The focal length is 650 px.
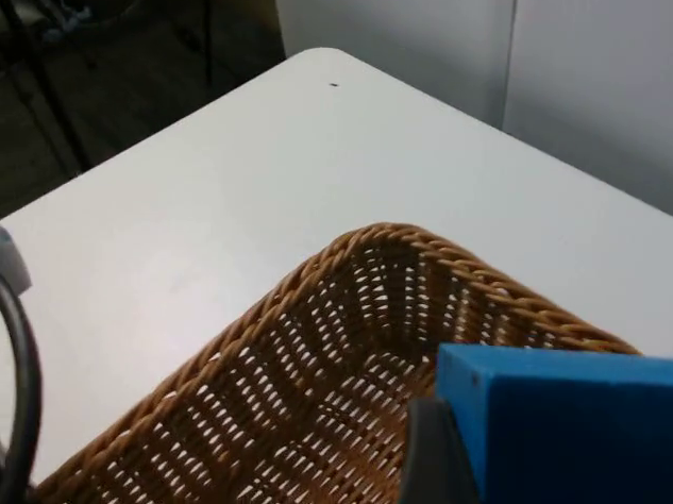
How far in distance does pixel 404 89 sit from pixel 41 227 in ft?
1.334

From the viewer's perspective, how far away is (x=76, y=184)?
657 mm

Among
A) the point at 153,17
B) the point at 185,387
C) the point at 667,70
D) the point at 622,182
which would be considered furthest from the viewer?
the point at 153,17

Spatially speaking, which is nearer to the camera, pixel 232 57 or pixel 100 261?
pixel 100 261

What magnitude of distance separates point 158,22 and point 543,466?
2755 mm

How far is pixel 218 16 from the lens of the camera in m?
2.532

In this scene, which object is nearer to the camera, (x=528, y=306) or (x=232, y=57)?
(x=528, y=306)

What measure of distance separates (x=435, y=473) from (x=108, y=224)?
22.68 inches

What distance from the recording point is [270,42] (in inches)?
94.27

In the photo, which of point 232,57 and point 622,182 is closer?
point 622,182

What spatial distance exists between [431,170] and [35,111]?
6.401 ft

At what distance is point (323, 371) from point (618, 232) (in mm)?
318

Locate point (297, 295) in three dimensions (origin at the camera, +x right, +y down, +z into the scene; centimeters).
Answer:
(-2.1, 2.3, 34.5)

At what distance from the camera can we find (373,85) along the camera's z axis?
0.748 m

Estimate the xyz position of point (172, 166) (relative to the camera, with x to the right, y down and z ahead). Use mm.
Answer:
(-168, -88, 669)

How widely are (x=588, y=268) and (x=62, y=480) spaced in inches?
16.86

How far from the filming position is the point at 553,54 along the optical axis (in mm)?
632

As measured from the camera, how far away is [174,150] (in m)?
0.687

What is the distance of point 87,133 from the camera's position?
2102 millimetres

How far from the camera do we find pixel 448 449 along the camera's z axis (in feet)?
0.310

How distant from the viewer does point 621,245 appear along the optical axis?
21.85 inches

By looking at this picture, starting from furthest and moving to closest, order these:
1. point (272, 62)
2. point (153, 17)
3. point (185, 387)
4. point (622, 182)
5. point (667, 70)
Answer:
point (153, 17), point (272, 62), point (622, 182), point (667, 70), point (185, 387)

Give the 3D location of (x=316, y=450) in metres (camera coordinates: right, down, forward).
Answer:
(-0.012, 0.117, 0.381)
